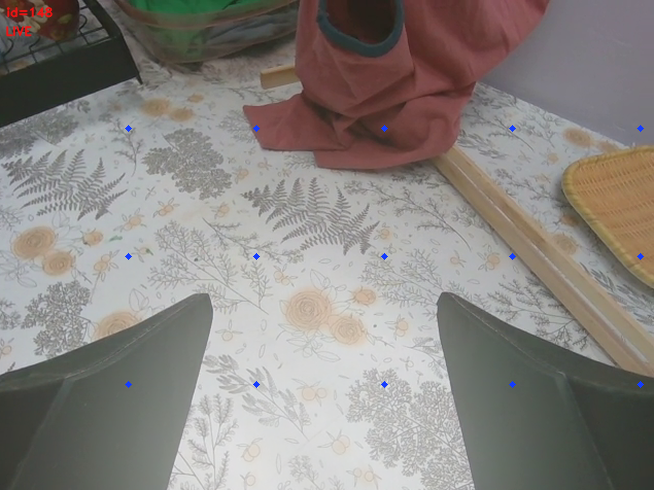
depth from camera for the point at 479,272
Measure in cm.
41.4
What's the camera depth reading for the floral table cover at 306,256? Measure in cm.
41.6
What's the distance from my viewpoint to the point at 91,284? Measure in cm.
38.5
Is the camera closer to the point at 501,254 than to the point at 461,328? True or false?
false
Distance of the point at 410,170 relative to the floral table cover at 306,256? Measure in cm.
18.1
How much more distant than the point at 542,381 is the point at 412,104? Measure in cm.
37.4
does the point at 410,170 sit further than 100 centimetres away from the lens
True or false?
false
